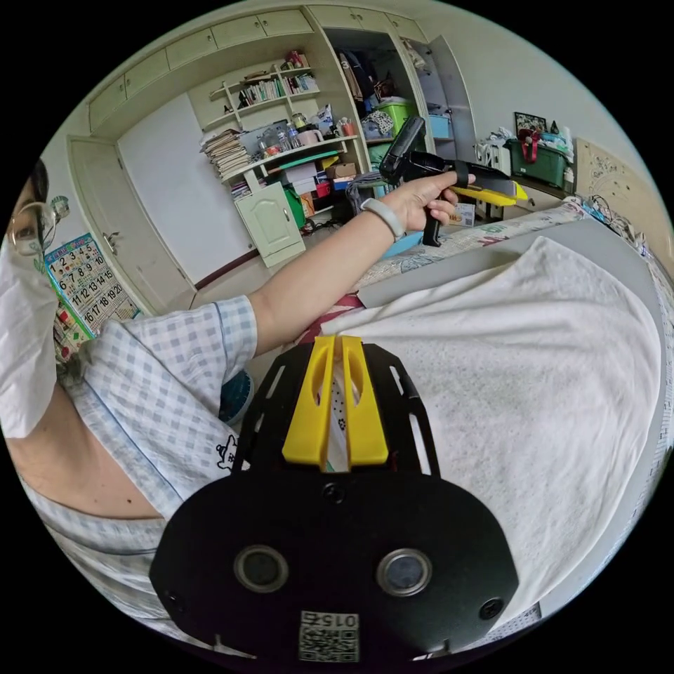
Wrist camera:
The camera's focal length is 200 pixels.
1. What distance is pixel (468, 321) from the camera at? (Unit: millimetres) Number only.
169
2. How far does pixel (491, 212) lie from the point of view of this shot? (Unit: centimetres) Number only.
143.1
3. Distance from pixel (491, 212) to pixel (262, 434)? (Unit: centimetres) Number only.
255.5
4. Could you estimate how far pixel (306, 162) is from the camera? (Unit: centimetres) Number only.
156.6
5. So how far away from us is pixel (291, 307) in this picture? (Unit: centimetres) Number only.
24.1
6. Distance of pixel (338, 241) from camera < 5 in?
nope
